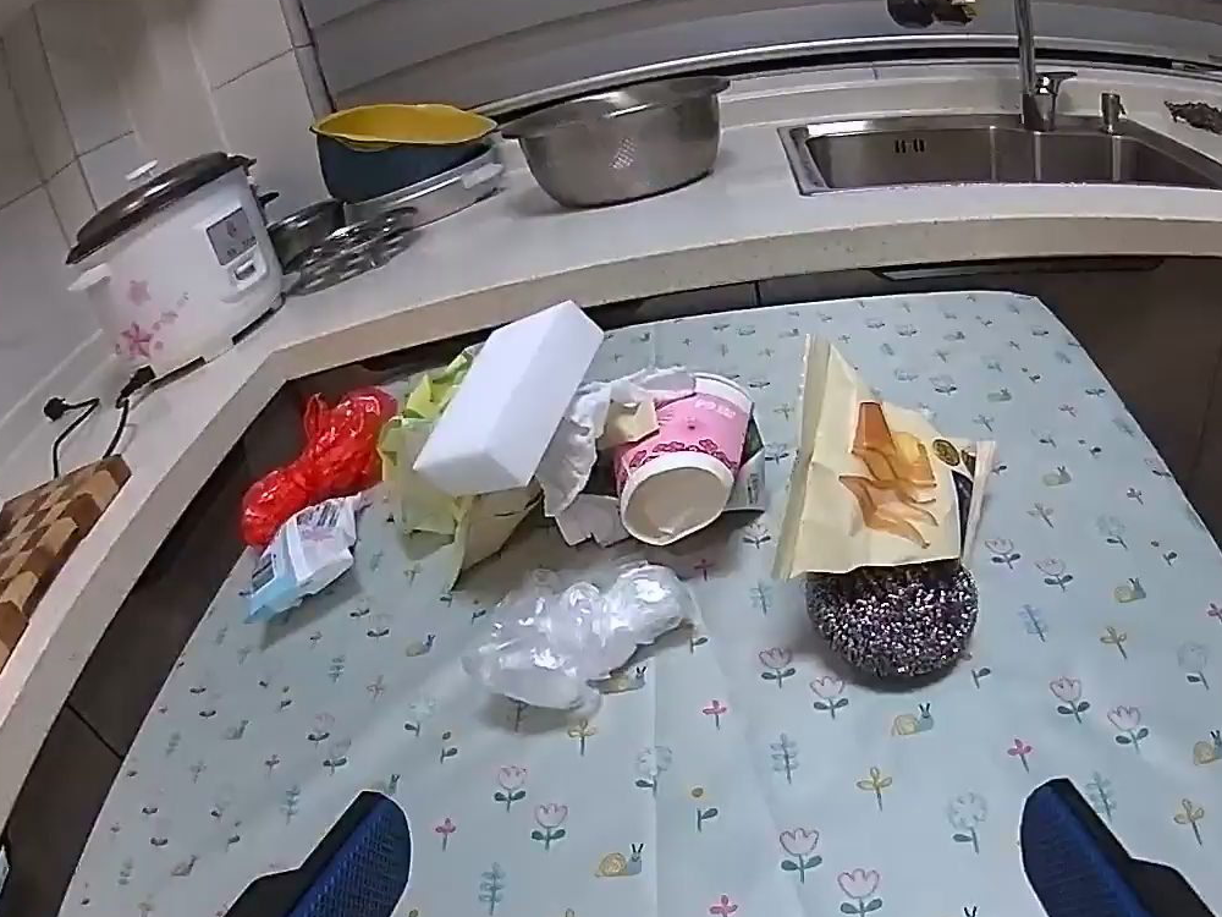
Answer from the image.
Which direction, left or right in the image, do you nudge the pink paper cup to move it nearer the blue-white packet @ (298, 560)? Left
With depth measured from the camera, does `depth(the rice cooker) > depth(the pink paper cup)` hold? Yes
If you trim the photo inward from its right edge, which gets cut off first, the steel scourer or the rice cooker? The steel scourer
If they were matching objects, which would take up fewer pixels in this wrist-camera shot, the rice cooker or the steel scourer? The rice cooker
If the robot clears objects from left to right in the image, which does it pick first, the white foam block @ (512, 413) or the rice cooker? The rice cooker
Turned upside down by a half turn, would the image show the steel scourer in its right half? No
